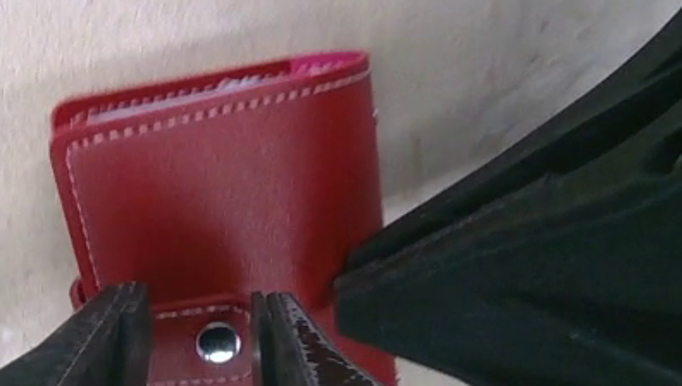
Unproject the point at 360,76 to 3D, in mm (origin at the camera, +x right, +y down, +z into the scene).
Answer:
(4, -26, 167)

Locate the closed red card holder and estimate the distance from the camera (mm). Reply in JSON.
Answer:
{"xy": [223, 185], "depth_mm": 157}

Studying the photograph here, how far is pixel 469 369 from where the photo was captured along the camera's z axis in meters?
0.156

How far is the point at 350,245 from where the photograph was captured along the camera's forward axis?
0.175 metres

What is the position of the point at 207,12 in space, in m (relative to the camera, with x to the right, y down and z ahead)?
(-0.032, -0.042, 0.171)

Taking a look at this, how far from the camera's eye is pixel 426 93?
20.1cm

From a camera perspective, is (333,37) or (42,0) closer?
(42,0)

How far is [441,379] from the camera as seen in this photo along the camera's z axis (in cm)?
23.0

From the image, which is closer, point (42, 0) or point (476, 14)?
point (42, 0)

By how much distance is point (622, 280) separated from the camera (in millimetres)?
132

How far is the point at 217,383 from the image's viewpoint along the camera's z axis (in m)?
0.166

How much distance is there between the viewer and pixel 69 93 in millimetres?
163

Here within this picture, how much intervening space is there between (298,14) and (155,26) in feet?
0.116

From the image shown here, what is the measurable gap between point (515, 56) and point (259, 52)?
2.88 inches

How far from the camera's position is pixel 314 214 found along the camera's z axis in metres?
0.168

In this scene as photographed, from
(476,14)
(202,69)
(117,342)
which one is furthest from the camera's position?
(476,14)

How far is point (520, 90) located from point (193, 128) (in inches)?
3.99

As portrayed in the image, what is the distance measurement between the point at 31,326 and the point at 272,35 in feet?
0.302
